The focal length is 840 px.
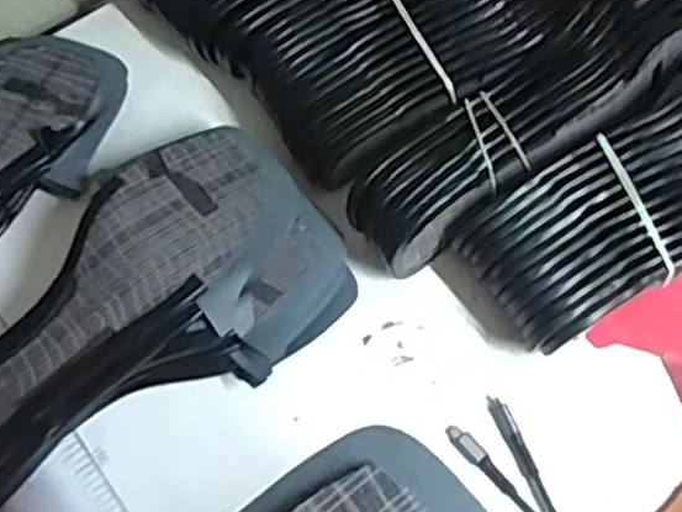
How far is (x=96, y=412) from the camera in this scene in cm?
51.4

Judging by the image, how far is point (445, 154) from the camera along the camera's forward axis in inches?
20.20

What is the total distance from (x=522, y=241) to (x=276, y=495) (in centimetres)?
28.3

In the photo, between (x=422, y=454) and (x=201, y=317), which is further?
(x=201, y=317)

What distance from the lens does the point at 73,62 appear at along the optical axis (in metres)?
0.576

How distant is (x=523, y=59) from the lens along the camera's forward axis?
0.520 meters

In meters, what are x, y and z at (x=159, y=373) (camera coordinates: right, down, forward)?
(-0.104, 0.067, 0.502)

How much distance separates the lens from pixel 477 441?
50.9 centimetres

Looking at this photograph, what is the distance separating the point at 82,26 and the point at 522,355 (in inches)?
15.68

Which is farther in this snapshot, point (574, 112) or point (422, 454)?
point (574, 112)

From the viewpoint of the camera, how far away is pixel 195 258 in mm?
493

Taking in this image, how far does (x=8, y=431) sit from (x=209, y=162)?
19.0cm

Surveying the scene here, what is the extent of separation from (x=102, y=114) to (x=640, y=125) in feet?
1.142

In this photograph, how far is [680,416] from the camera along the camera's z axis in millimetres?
518

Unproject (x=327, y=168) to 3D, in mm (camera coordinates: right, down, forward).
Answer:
(-8, -56, 536)

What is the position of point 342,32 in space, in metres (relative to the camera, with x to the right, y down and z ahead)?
(0.001, -0.149, 0.550)

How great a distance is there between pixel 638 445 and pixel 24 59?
469 millimetres

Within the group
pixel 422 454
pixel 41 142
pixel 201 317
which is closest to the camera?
pixel 422 454

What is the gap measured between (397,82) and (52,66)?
0.234 m

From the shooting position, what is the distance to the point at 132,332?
18.80 inches

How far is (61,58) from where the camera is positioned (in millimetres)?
577

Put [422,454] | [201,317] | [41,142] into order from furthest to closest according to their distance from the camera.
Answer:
1. [41,142]
2. [201,317]
3. [422,454]
